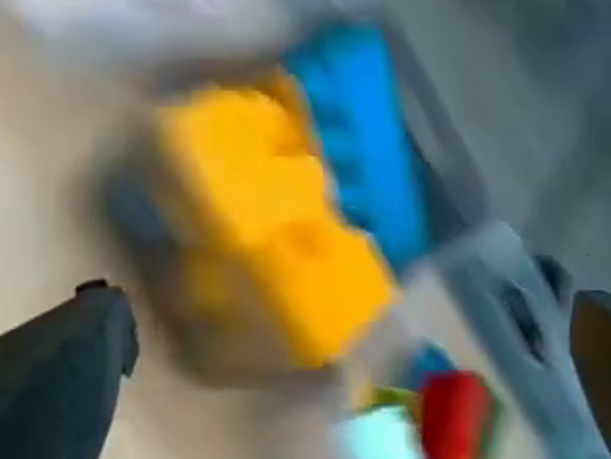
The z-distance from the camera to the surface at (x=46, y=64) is 30 centimeters.
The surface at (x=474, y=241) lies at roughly 41 centimeters from the camera.
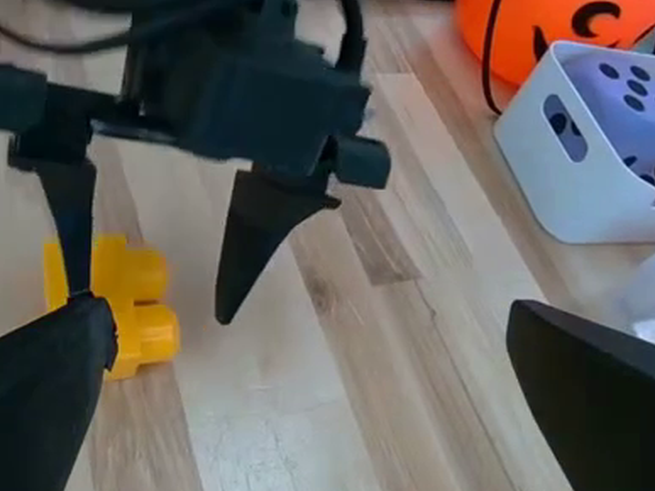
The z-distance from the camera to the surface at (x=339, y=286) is 34 centimeters.
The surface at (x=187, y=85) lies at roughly 17 centimeters from the camera.
